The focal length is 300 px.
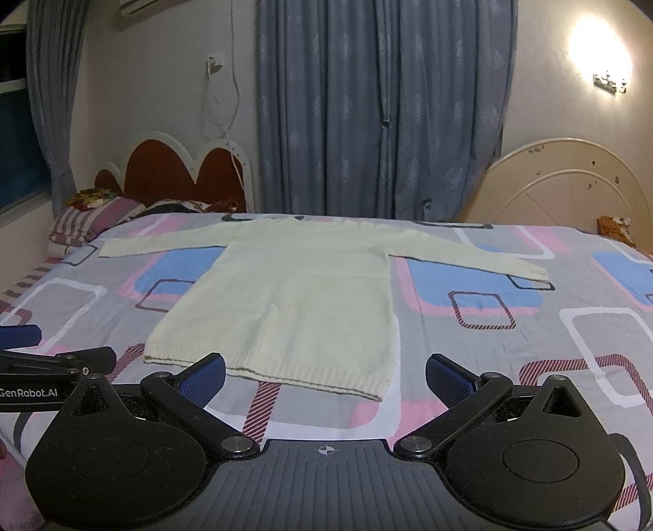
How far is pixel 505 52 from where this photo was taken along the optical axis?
3.373ft

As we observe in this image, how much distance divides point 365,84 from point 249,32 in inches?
30.54

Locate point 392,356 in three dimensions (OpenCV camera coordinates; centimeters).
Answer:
(8.3, 9.5, 37.8)

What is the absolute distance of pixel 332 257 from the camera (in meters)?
0.62

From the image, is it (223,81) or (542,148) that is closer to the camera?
(542,148)

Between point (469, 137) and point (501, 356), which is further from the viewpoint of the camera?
point (469, 137)

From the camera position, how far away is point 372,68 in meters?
1.28

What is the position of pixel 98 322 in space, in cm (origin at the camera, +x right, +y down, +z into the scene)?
(-42.6, 7.2, 44.4)

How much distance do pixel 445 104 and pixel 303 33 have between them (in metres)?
0.83

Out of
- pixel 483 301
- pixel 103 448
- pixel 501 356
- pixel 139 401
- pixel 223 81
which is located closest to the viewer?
pixel 103 448

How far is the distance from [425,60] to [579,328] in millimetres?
1453

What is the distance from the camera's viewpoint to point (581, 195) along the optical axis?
1322mm

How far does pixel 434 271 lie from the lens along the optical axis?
0.57 m

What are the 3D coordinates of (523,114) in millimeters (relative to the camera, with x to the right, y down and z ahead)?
(1073, -929, 1226)

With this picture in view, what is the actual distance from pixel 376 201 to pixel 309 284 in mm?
1216

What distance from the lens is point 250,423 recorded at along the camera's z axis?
0.980ft

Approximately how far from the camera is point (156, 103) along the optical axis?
4.930 feet

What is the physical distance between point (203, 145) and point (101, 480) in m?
1.95

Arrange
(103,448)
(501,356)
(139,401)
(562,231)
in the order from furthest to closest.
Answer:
(562,231) > (501,356) > (139,401) > (103,448)

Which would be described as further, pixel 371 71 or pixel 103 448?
pixel 371 71

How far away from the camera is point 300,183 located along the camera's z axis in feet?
5.22

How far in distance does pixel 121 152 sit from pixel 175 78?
0.67 metres

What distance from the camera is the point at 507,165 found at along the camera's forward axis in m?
1.38
